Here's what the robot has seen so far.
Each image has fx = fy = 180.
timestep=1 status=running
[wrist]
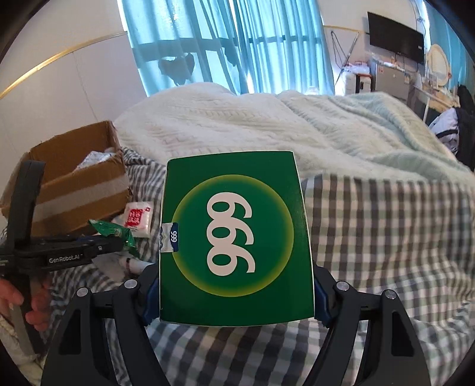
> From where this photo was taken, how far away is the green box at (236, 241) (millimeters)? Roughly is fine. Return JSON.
{"estimate_mm": 82}
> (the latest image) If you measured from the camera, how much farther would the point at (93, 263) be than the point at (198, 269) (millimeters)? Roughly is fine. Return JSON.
{"estimate_mm": 146}
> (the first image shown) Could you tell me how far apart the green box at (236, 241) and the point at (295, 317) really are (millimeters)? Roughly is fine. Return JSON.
{"estimate_mm": 45}
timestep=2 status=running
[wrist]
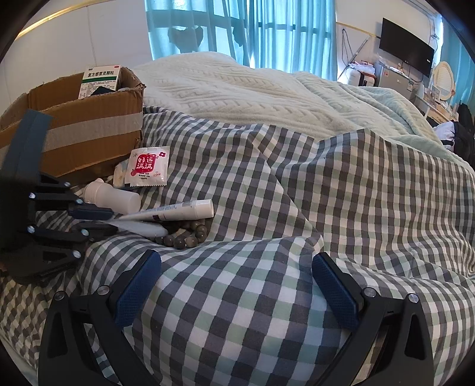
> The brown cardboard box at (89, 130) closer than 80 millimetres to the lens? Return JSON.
{"estimate": false}
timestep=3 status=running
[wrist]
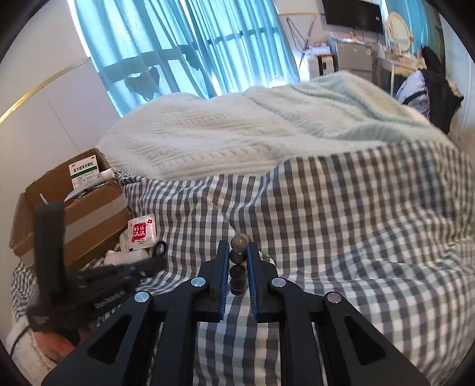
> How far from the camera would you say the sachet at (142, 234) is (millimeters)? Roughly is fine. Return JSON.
{"estimate_mm": 297}
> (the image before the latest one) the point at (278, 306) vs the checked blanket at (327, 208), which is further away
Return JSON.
{"estimate": "checked blanket at (327, 208)"}
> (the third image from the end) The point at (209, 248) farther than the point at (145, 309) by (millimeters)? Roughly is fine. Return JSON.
{"estimate_mm": 21}
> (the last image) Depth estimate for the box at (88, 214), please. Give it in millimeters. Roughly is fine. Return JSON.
{"estimate_mm": 244}
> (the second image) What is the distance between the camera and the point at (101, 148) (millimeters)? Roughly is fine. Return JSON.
{"estimate_mm": 207}
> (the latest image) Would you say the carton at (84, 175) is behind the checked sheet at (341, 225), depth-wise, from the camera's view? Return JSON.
{"estimate": true}
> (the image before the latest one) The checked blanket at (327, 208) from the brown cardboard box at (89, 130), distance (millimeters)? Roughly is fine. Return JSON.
{"estimate_mm": 313}
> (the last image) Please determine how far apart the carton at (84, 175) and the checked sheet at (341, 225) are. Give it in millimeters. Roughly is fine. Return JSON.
{"estimate_mm": 492}
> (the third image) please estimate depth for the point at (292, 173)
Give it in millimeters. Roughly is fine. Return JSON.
{"estimate_mm": 224}
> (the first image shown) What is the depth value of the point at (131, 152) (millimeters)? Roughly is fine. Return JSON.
{"estimate_mm": 406}
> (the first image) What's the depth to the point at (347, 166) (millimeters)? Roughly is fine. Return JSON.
{"estimate_mm": 202}
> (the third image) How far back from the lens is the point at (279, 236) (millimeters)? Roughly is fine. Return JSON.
{"estimate_mm": 239}
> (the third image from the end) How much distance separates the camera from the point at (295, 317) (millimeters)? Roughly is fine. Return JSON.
{"estimate_mm": 65}
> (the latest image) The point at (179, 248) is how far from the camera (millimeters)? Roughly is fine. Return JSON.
{"estimate_mm": 276}
